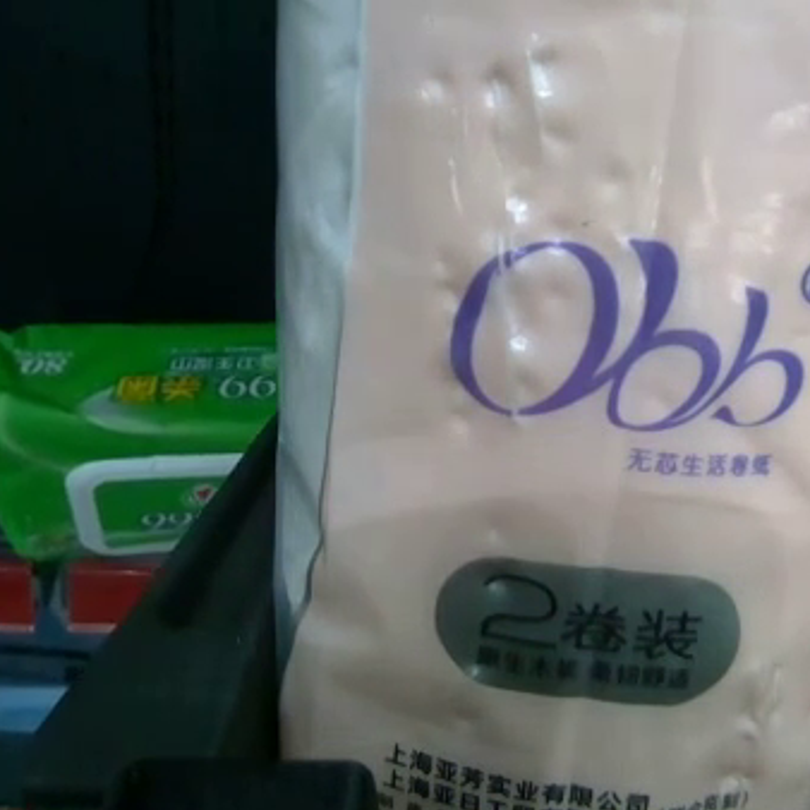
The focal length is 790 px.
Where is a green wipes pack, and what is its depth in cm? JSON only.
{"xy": [104, 415], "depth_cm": 30.4}
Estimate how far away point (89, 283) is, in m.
0.572
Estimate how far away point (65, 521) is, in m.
0.331
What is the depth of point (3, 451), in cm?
29.4
